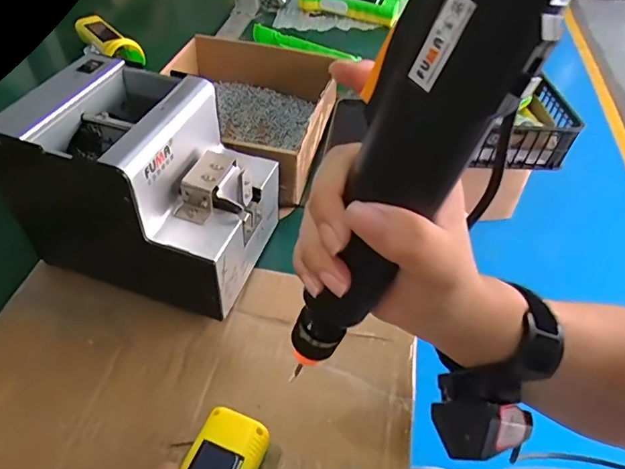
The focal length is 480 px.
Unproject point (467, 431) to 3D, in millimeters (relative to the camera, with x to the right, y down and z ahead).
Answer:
(83, 106, 265)

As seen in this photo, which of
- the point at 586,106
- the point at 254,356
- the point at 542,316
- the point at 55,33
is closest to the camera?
the point at 542,316

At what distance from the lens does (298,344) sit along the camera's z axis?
27.0 cm

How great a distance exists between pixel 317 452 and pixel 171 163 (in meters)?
0.230

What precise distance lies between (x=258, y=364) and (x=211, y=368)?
1.41 inches

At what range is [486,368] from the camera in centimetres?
27.7

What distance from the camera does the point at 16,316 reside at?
388 millimetres

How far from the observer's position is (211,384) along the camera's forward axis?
0.359m

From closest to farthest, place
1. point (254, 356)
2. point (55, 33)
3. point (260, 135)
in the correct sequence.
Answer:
point (254, 356)
point (260, 135)
point (55, 33)

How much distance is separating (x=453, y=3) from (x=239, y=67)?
0.510m

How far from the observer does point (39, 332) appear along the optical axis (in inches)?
14.93

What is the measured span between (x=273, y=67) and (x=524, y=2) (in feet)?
1.631

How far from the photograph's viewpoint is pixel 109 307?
397mm

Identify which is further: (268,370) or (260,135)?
(260,135)

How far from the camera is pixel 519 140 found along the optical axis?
3.990 feet

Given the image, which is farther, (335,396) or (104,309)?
(104,309)

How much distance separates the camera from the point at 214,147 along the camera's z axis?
423 mm

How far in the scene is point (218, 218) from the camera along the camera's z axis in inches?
14.48

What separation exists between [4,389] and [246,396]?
176 millimetres

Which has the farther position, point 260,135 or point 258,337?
point 260,135

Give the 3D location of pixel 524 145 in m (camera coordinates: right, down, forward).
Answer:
(0.535, -0.226, 1.228)

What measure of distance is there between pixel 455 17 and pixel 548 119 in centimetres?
133.2

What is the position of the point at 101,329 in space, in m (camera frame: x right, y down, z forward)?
(-0.170, 0.076, 0.384)
